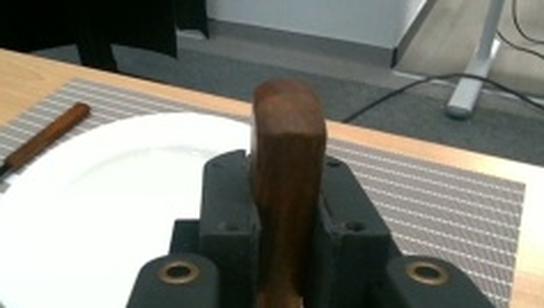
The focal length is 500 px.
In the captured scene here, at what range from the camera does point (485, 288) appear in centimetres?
30.9

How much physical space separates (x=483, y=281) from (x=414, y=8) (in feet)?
5.50

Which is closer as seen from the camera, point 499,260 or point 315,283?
point 315,283

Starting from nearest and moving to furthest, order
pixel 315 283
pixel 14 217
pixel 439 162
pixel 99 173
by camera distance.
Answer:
pixel 315 283, pixel 14 217, pixel 99 173, pixel 439 162

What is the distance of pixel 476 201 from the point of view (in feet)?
1.21

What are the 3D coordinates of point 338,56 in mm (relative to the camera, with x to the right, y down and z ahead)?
(234, -349, 1824)

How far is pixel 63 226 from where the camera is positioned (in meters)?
0.34

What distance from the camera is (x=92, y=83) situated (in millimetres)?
528

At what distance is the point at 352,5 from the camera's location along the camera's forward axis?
5.604ft

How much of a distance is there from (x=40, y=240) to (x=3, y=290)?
0.05m

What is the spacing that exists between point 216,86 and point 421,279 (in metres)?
1.69

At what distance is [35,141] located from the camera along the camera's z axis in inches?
16.82

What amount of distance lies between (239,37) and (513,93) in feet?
3.21

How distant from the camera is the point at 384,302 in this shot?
7.2cm

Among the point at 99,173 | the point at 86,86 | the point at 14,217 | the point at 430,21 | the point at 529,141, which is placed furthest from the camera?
the point at 430,21

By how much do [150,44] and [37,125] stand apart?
1108 millimetres

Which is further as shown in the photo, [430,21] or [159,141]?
[430,21]

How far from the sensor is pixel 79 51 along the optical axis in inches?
63.40

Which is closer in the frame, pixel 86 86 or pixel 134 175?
pixel 134 175

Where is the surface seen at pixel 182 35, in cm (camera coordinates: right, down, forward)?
(-37.4, -49.1, 205.7)

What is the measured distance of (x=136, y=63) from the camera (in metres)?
1.90

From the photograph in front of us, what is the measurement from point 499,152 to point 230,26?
42.46 inches

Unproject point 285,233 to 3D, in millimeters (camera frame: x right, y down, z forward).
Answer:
(2, 13, 85)
